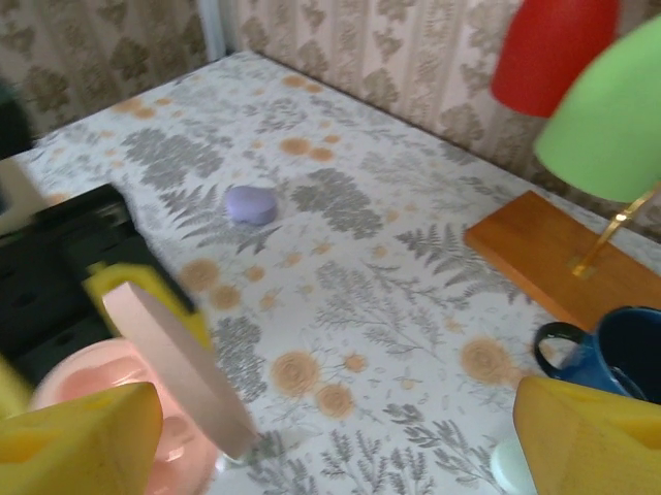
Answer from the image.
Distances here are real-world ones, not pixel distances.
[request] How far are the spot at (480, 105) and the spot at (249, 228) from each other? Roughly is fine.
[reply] Straight line: 34 cm.
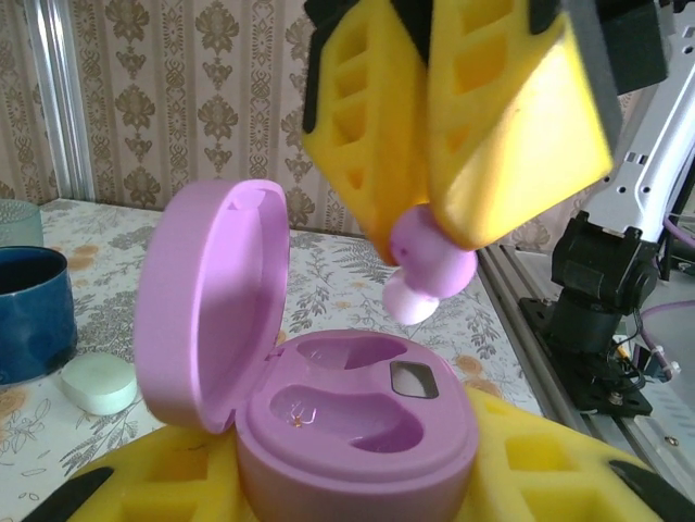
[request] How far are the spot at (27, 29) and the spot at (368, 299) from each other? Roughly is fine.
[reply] Straight line: 65 cm.
